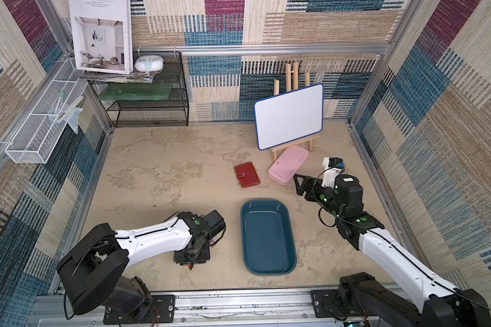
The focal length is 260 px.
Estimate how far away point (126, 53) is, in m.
0.829
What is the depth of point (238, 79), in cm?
109.4
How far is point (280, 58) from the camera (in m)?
1.019
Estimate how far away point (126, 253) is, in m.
0.454
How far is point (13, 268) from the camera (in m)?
0.696
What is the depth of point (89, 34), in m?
0.807
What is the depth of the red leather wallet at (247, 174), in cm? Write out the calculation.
Edge pixels: (242, 163), (252, 186)
True span: about 10.4 cm
Apparent span = sqrt((252 - 242)^2 + (186 - 163)^2) = 25 px
Distance from the camera = focal length * true span / apparent span = 260 * 10.4 / 25 = 108.2 cm
